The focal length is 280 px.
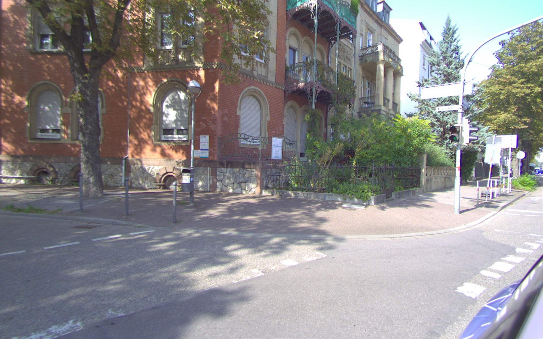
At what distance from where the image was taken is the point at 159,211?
769 centimetres

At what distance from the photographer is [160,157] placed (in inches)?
490

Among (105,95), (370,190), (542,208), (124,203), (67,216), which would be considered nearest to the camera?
(67,216)

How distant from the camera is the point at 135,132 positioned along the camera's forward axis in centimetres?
1273

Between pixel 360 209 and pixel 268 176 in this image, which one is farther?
pixel 268 176

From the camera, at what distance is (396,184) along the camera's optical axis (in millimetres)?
12822

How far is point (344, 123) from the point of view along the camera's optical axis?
50.0 feet

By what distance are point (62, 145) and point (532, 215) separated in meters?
18.9

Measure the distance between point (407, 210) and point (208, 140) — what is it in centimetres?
798

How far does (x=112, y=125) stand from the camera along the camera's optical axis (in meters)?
13.0

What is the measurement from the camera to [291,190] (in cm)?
1086

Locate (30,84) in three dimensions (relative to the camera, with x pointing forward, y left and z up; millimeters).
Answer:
(13344, 11257, 3766)

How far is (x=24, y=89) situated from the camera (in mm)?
13332

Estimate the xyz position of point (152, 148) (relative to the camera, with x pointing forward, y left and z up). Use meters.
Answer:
(12.52, 5.17, 0.76)

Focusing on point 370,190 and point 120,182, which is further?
point 120,182

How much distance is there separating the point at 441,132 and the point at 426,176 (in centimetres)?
911

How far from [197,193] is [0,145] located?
10.5 m

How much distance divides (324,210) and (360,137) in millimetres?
8448

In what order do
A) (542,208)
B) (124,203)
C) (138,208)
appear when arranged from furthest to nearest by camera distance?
(542,208) → (124,203) → (138,208)

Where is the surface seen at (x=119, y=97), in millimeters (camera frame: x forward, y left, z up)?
(13012, 6884, 3068)

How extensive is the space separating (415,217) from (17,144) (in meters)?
17.2

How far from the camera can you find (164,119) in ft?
41.7

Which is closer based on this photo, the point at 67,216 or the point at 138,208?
the point at 67,216
